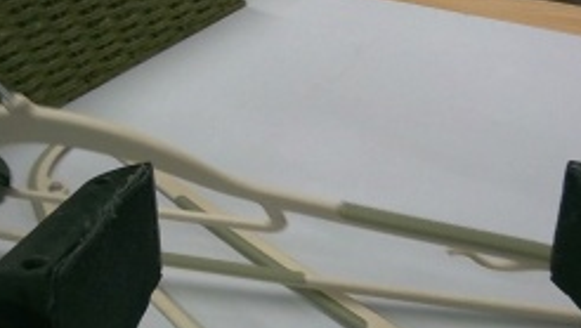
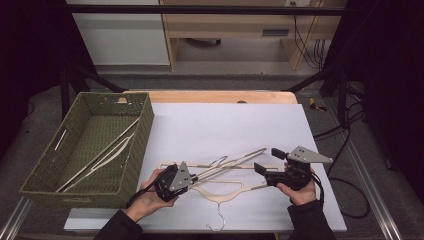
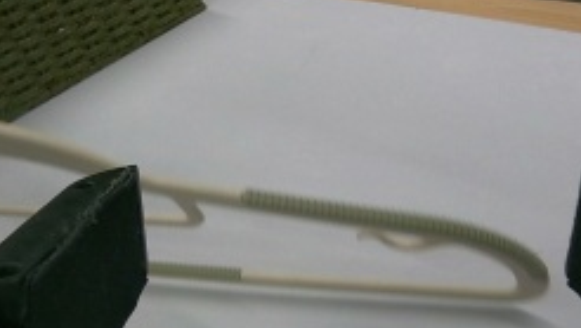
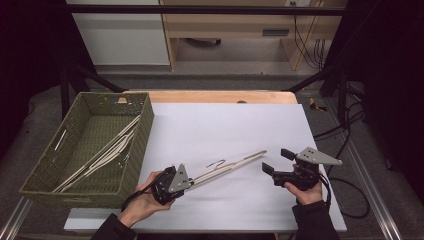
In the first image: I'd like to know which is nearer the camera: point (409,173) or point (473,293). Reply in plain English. Point (473,293) is closest.
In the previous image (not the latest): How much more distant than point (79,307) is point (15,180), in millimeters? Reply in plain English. 300 mm, approximately.
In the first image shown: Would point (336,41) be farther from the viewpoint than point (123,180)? Yes.
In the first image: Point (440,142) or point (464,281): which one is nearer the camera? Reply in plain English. It's point (464,281).
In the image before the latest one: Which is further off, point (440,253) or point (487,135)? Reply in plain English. Point (487,135) sits farther back.
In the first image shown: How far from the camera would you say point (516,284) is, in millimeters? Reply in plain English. Somewhere near 235 mm.
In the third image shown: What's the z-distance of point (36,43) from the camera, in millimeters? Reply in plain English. Roughly 437 mm.
